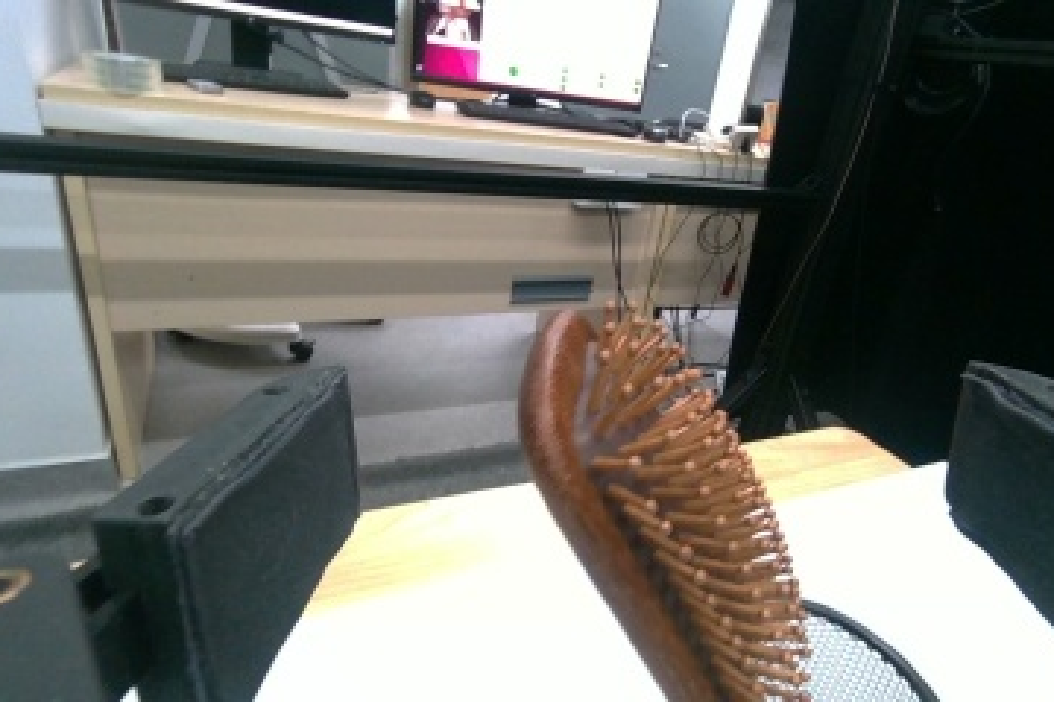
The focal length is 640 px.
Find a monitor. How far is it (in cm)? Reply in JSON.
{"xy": [534, 51], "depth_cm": 157.3}
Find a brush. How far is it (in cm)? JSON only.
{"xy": [648, 487], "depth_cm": 13.8}
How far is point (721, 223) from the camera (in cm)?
165.4
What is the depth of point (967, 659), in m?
0.358
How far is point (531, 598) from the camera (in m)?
0.353
